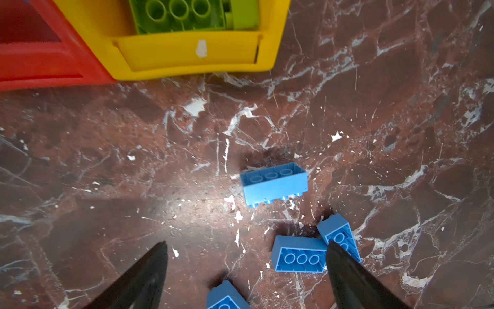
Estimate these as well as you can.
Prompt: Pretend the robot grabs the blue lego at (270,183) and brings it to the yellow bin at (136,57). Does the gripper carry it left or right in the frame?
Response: Left.

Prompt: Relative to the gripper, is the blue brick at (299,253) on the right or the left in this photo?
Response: Right.

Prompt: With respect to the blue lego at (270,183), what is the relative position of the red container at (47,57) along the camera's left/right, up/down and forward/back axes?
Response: Left 146 mm; up 82 mm; back 57 mm.

